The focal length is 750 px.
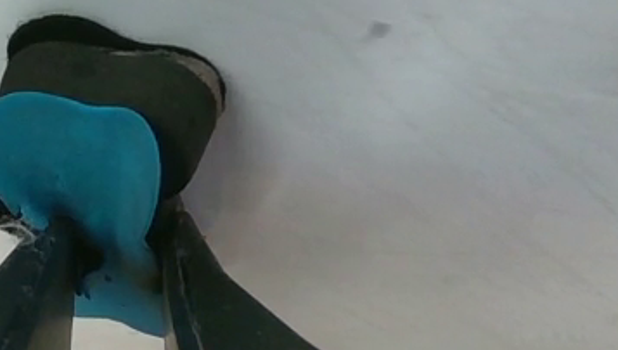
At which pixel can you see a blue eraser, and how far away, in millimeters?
(71, 167), 111 millimeters

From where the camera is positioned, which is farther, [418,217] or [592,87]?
[418,217]

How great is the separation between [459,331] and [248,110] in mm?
83

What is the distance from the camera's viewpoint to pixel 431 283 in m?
0.17

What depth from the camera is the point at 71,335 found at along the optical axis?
0.08m

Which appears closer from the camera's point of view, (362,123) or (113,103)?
(113,103)

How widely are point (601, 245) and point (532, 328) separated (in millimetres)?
33

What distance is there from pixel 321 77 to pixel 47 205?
0.05 meters

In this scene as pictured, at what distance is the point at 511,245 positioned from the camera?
15.7 centimetres

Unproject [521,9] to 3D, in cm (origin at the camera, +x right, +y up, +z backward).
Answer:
(3.0, 2.4, -11.3)

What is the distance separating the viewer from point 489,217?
0.495 feet

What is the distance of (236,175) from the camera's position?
0.484 ft

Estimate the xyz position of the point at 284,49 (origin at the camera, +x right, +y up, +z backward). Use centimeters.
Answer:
(-0.4, 2.0, -12.1)

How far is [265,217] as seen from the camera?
0.518 feet

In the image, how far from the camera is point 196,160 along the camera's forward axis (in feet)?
0.38

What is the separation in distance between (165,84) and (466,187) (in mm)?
61

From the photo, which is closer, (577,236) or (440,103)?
(440,103)

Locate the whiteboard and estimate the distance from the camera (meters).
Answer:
[499, 66], 0.121 meters

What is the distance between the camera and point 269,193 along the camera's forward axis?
0.15m
